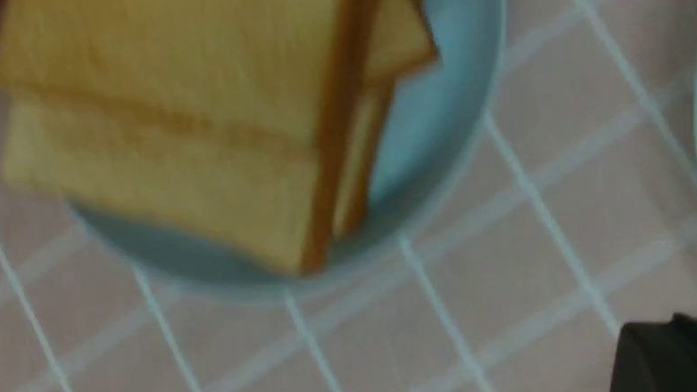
How far apart are point x=355, y=367 and the pale blue plate located at x=452, y=72 in real space, point to point? Use mm. Just the number.

115

please estimate depth for point x=584, y=145
Use mm. Just the number.

293

Tell me the distance from the viewpoint to point x=646, y=155. Use mm. Just the number.

288

Estimate the true distance between point x=253, y=359 and point x=584, y=145. Use mm. Just the number.

149

Next: point x=235, y=34 or point x=355, y=367, which is closer to the camera?

point x=235, y=34

Point x=190, y=179 vs point x=253, y=359, which is nearer the lens?

point x=190, y=179

What distance is the pale blue plate located at x=452, y=72 from the camera at? Use mm. Just the number.

291

From the camera, how far is point x=36, y=94? Use mm. Just the number.

261

